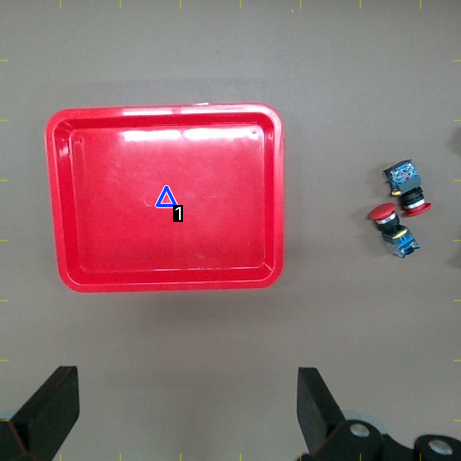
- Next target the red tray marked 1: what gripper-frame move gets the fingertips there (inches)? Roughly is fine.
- left by 2 inches; up by 3 inches; forward by 16 inches
